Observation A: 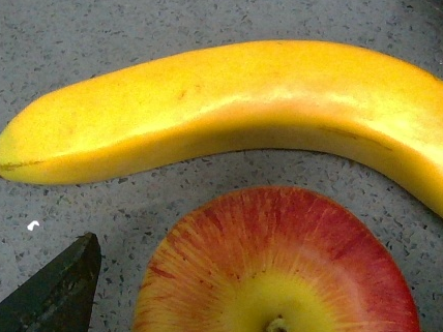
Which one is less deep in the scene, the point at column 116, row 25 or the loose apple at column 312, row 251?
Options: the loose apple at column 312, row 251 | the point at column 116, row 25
the loose apple at column 312, row 251
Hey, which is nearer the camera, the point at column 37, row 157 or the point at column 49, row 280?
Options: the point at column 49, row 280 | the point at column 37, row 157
the point at column 49, row 280
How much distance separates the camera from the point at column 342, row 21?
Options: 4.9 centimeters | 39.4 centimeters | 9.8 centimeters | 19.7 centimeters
19.7 centimeters
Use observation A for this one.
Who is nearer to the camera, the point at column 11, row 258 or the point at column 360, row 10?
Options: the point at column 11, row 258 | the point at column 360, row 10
the point at column 11, row 258
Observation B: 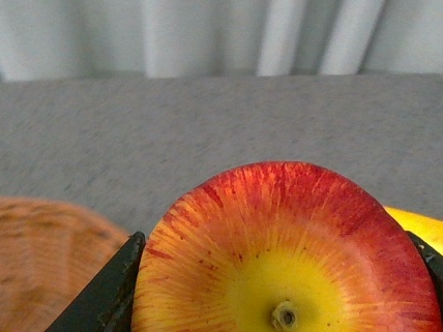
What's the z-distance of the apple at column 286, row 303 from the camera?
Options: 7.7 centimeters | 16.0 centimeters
7.7 centimeters
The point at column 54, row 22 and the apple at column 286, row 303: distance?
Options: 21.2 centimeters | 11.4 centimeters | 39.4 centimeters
39.4 centimeters
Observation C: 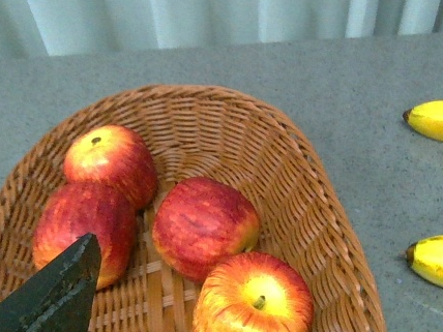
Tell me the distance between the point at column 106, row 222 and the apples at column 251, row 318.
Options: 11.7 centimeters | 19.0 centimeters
11.7 centimeters
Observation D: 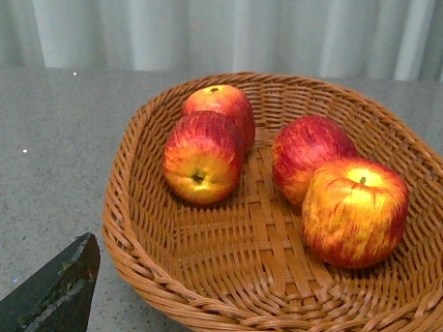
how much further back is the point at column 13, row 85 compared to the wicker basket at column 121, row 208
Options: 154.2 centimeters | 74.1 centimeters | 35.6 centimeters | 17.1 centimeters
35.6 centimeters
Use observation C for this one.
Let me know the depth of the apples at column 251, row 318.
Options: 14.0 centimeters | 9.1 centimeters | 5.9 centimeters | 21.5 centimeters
21.5 centimeters
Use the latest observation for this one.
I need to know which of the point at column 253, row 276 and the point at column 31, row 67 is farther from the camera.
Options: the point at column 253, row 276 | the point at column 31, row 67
the point at column 31, row 67
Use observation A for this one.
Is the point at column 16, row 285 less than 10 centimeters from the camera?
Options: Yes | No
No
